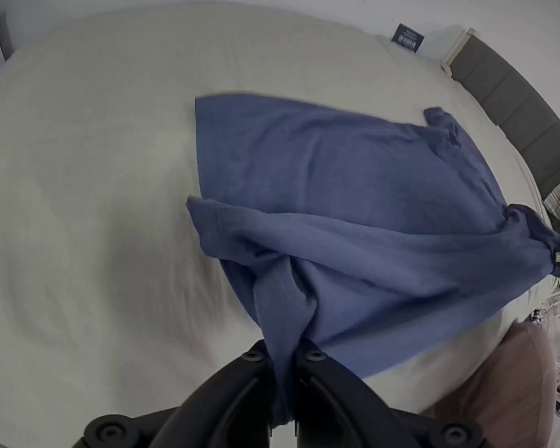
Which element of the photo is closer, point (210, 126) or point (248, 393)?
point (248, 393)

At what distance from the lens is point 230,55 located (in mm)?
333

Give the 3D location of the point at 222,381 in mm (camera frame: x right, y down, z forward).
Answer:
(-20, 54, 66)

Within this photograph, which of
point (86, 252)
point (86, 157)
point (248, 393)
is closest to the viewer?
point (248, 393)

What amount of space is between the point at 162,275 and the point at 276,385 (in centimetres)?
13.1

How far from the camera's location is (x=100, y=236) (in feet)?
0.543

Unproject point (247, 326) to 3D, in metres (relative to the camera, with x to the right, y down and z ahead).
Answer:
(-0.026, 0.080, 0.169)

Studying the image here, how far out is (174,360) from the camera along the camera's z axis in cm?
14.3

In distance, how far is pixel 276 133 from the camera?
249 millimetres

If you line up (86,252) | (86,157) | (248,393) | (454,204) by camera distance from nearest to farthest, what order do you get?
(248,393), (86,252), (86,157), (454,204)

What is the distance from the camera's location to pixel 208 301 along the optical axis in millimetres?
169

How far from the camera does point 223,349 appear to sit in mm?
157

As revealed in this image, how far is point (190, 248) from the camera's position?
0.603ft

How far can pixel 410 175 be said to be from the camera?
0.942 ft

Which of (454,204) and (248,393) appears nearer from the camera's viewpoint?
(248,393)

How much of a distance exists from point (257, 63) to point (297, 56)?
106 millimetres

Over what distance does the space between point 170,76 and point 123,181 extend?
0.191m

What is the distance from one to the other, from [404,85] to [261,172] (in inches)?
20.70

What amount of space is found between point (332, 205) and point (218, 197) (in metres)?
0.110

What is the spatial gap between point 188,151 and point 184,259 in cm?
11.6

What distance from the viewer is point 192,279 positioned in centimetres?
17.4

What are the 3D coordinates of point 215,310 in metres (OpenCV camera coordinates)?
(-0.050, 0.067, 0.168)

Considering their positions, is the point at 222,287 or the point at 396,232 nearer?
the point at 222,287
